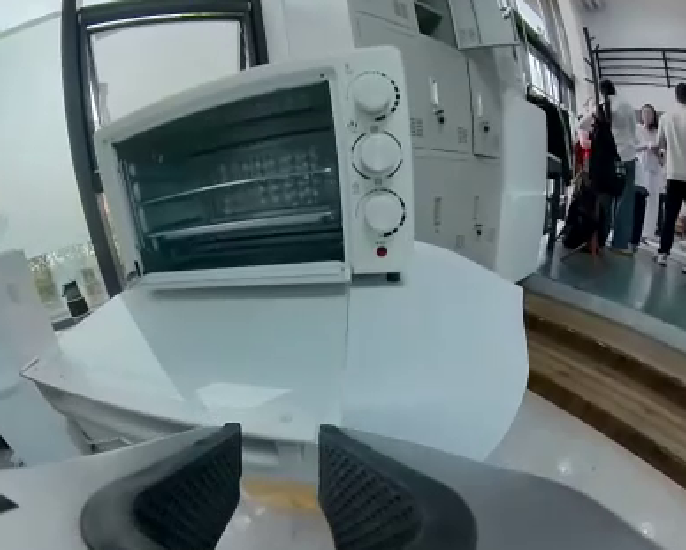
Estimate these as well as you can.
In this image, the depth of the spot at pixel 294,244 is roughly 35.8 centimetres.
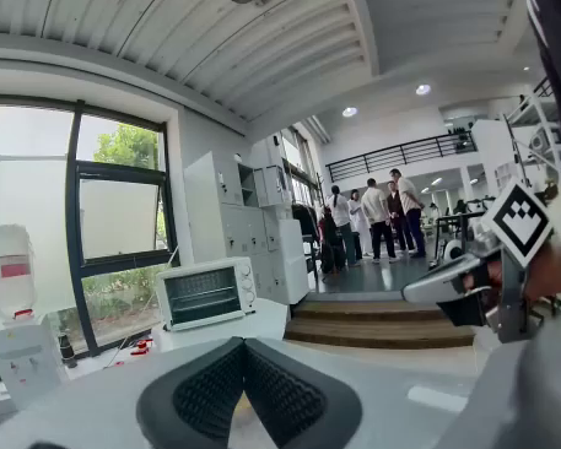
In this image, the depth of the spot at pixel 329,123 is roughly 692.8 centimetres.
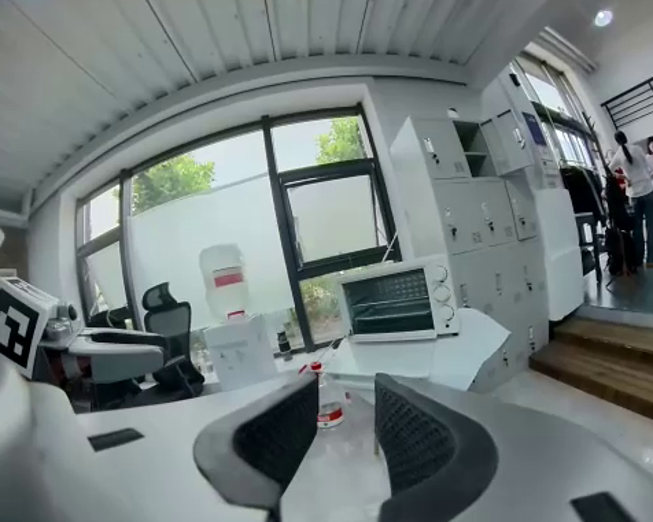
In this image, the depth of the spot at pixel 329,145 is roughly 186.0 centimetres.
